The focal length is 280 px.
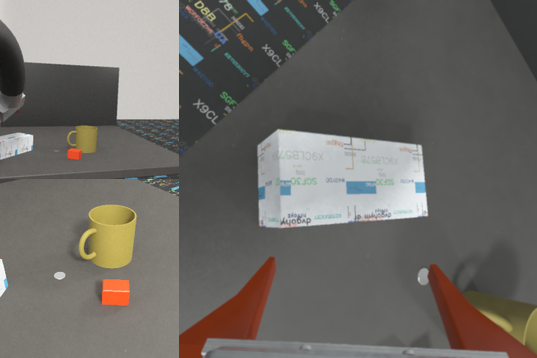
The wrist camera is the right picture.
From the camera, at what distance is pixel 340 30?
13.42 inches

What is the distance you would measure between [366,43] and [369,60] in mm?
23

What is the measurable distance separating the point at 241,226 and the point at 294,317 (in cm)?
10.1

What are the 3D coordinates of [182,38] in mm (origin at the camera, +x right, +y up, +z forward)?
(-503, 401, 775)

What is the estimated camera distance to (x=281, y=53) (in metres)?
0.95

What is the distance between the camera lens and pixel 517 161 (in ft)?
1.79

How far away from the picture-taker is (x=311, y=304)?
27.6 cm

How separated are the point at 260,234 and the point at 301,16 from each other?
1007mm

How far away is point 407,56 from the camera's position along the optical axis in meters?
0.41

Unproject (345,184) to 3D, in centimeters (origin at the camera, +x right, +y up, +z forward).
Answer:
(-1.1, -0.4, 24.7)

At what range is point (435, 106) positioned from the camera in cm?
42.8

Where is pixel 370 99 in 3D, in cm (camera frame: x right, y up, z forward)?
(1.6, 9.9, 35.5)

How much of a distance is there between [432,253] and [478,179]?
15.9 centimetres

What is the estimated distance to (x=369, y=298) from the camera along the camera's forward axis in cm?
31.7

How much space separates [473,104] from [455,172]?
132 millimetres

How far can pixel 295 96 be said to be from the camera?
0.29 metres

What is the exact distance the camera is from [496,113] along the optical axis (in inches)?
20.76

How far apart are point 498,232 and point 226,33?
915mm
